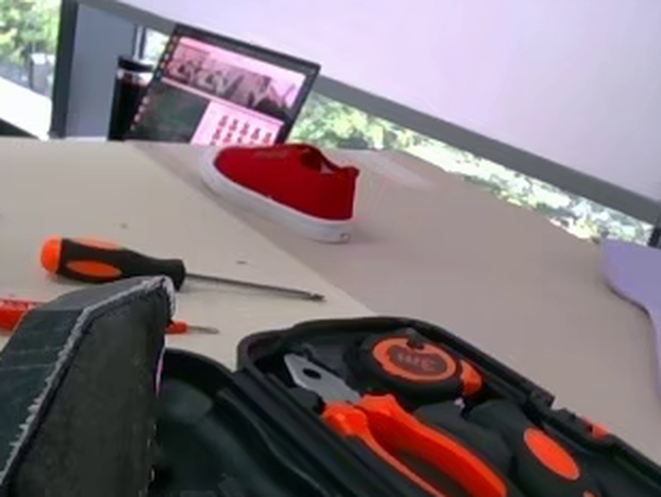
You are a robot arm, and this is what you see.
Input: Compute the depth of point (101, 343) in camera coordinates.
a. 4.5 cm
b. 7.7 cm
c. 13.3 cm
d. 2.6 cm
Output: b
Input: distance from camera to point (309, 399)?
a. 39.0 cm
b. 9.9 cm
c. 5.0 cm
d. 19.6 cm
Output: a
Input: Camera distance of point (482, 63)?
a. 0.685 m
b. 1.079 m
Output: b
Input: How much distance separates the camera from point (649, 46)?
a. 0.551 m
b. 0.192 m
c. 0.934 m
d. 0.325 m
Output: c
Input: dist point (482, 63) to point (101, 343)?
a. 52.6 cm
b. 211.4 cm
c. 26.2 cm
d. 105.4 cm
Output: d
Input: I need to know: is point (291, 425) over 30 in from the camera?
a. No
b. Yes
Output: a
